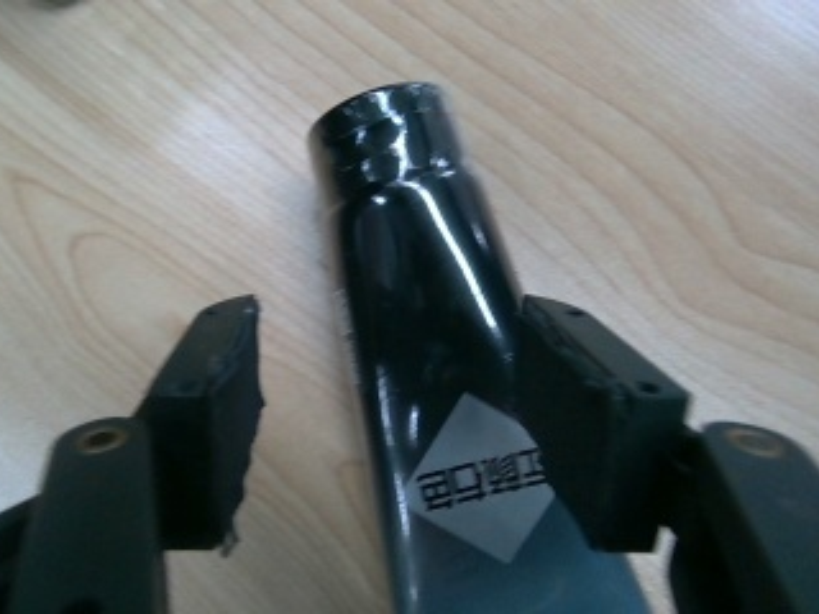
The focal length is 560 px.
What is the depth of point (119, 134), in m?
0.169
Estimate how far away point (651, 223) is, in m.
0.157
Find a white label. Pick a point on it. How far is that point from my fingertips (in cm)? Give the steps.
Where the fingertips would meet: pixel (383, 339), depth ≈ 11.2 cm
White label: pixel (477, 489), depth ≈ 10.0 cm
Forward = object depth − fingertip depth = 10.0 − 11.2 = -1.2 cm
Right of the fingertips ≈ 1.6 cm
Down from the fingertips ≈ 2.6 cm
Distance = √(forward² + right² + down²) = √((-1.2)² + 1.6² + 2.6²) = 3.3 cm
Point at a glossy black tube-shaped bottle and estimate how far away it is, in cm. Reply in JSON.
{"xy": [428, 295], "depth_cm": 10.7}
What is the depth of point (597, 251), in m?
0.156
